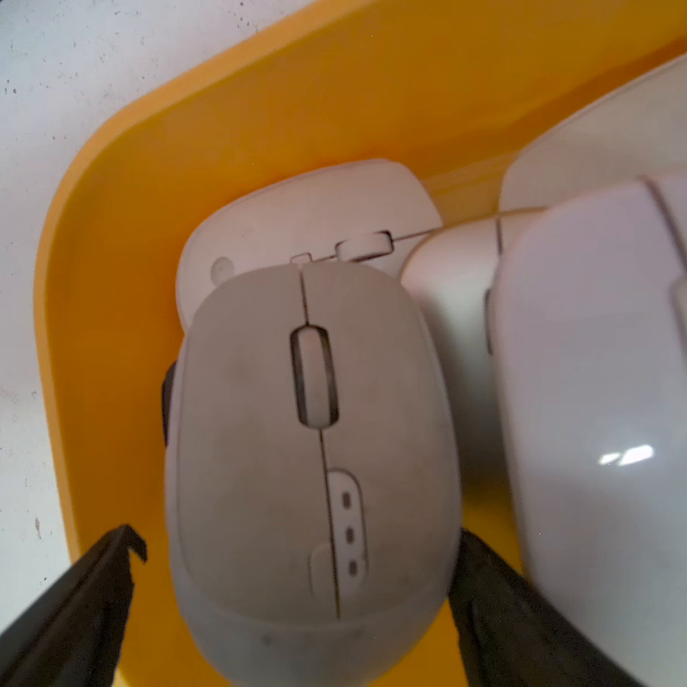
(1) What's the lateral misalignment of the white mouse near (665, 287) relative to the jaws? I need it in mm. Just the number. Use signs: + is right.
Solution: 59
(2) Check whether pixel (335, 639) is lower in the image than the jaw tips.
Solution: yes
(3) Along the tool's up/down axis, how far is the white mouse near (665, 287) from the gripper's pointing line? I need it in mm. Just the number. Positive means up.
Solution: 68
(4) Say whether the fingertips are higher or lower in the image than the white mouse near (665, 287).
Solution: lower
